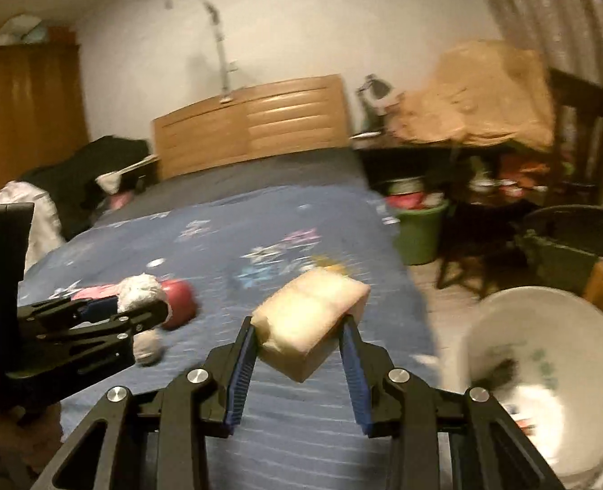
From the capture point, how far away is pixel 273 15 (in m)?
1.477

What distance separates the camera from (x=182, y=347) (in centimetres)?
33.1

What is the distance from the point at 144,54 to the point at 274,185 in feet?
6.083

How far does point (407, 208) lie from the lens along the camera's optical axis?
1.214 m

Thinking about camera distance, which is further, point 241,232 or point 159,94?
point 159,94

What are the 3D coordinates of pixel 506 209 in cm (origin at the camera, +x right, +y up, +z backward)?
(75.6, 13.6, -80.7)

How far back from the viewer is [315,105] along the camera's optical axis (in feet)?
5.657

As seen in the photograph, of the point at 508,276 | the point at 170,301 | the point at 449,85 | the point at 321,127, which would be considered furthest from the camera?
the point at 321,127

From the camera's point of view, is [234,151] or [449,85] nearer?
[449,85]

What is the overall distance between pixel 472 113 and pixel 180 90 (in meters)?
2.023

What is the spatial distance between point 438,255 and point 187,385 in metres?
1.458

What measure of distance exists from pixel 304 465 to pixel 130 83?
104.61 inches

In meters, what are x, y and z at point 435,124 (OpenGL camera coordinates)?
(0.696, 0.629, -1.221)

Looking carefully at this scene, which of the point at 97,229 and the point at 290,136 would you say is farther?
the point at 290,136

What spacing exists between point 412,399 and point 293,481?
0.175m

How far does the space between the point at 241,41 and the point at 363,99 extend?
3.254 feet

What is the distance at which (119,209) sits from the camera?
4.829 ft

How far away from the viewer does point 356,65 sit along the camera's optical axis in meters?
1.605

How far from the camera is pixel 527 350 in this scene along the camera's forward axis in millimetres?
294

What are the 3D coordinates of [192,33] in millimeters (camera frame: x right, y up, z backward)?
(-836, 1653, -1549)

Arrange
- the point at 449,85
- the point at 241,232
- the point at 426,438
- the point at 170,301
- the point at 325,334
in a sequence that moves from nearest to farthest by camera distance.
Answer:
the point at 426,438 < the point at 325,334 < the point at 170,301 < the point at 241,232 < the point at 449,85

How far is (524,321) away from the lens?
28.4 centimetres

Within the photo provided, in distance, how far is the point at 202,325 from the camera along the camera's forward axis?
36.8cm
